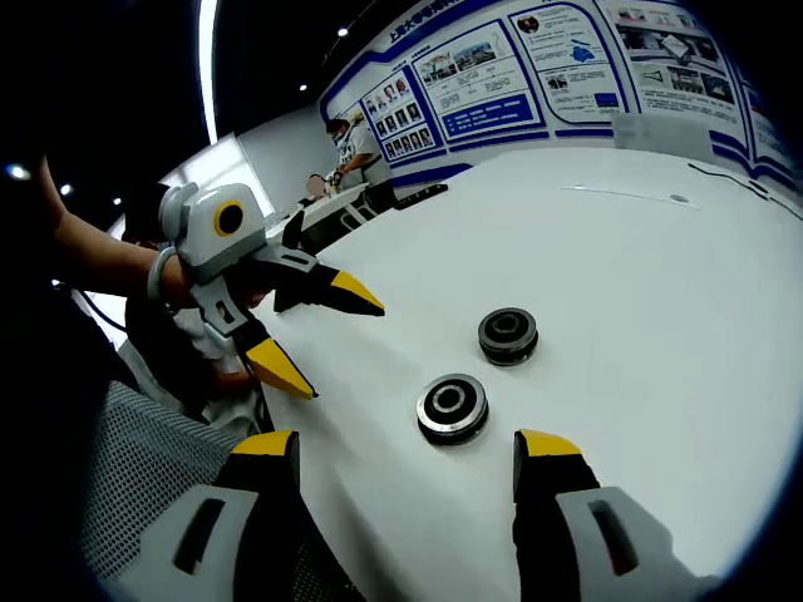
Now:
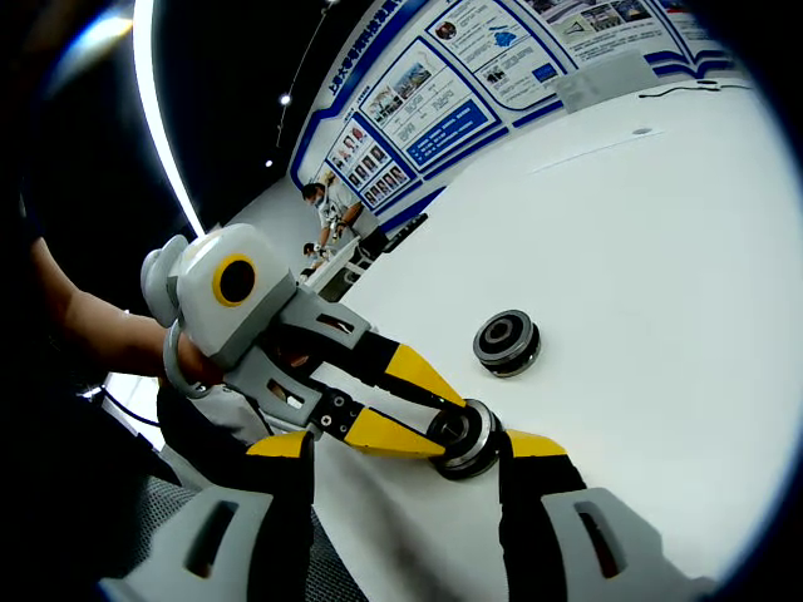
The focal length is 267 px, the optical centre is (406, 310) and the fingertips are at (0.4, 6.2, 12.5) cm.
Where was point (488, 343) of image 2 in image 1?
[494, 331]
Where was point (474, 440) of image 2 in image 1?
[466, 414]
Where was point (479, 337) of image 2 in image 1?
[486, 324]
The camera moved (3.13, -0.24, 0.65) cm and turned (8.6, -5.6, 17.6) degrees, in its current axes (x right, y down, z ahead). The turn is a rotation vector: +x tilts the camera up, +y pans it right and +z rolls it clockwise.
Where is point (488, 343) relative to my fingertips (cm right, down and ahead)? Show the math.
In image 1: (494, 331)
Lens distortion: small
Corrected for the turn = (494, 331) rotated by (-8.6, 5.6, -17.6) degrees = (534, 340)
Parallax in x = 534 - 488 = 46 px
Pixels from centre = 534 - 406 = 128 px
Depth = (focal length * move right - pixels from centre * move ahead) / parallax = (267 * 3.13 - 128 * 0.65) / 46 = (835.71 - 83.2) / 46 = 752.51 / 46 = 16.4 cm
Right of the camera ~ 5.2 cm
Down from the camera ~ 2.1 cm
From the fingertips = (right, down, depth) - fingertips = (5.2, 2.1, 16.4) - (0.4, 6.2, 12.5) = (4.8, -4.1, 3.9) cm
If I closed now, would that point be between the fingertips? no
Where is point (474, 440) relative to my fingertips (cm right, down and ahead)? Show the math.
In image 1: (466, 414)
Lens distortion: large, but it mostly cancels out here
Corrected for the turn = (466, 414) rotated by (-8.6, 5.6, -17.6) degrees = (538, 437)
Parallax in x = 538 - 474 = 64 px
Pixels from centre = 538 - 406 = 132 px
Depth = (focal length * move right - pixels from centre * move ahead) / parallax = (267 * 3.13 - 132 * 0.65) / 64 = (835.71 - 85.8) / 64 = 749.91 / 64 = 11.7 cm
Right of the camera ~ 3.4 cm
Down from the camera ~ 6.4 cm
From the fingertips = (right, down, depth) - fingertips = (3.4, 6.4, 11.7) - (0.4, 6.2, 12.5) = (3.0, 0.2, -0.8) cm
If I closed now, would that point be between the fingertips? maybe
